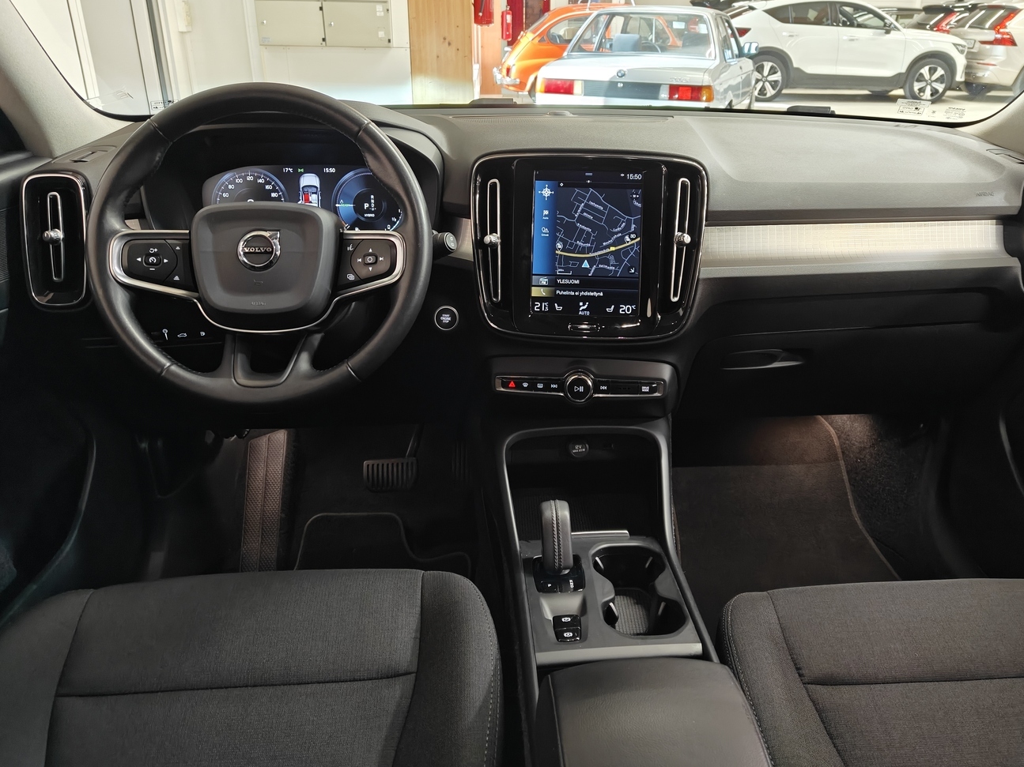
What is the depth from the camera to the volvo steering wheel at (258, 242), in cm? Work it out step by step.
Edges: (87, 242), (432, 242)
Actual span across the line of sight ≈ 38.7 cm
Apparent span = 432 − 87 = 345 px
Focal length ≈ 790 px
Distance from the camera = focal length × actual span ÷ apparent span = 790 × 38.7 ÷ 345 = 88.6 cm
